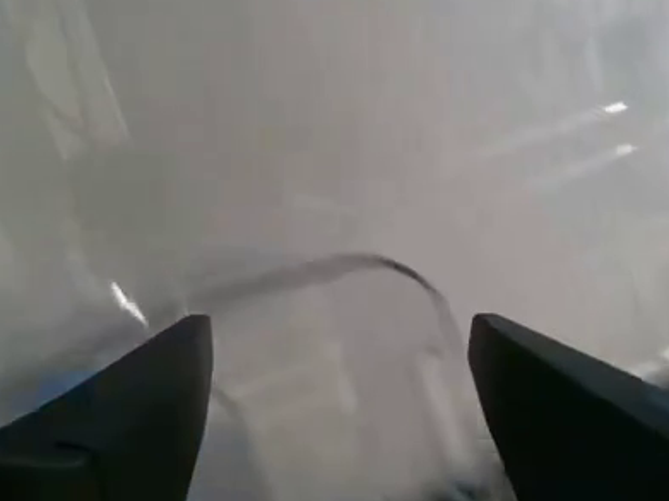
Give me the direct distance from the spot at (630,382) to the spot at (651,182). (Unit: m)
Answer:
0.304 meters
What's the depth to the spot at (524,471)? (Unit: m)
Answer:
0.090 meters
which is deeper the spot at (243,200) or the spot at (637,404)
Answer:
the spot at (243,200)
Is the spot at (630,382) located more distant from the camera compared to the spot at (183,40)? Reply YES or NO.
Answer:
NO
Tell me if the spot at (141,231) is nearer to the camera than 0.5 meters. Reply YES or NO.
Answer:
YES
I'd like to know the distance between the spot at (243,200) and the spot at (524,471). (Unit: m)
Answer:
0.193 meters
Looking at this photo, what's the depth of the spot at (651,182)? (Unit: m)
Answer:
0.339 meters
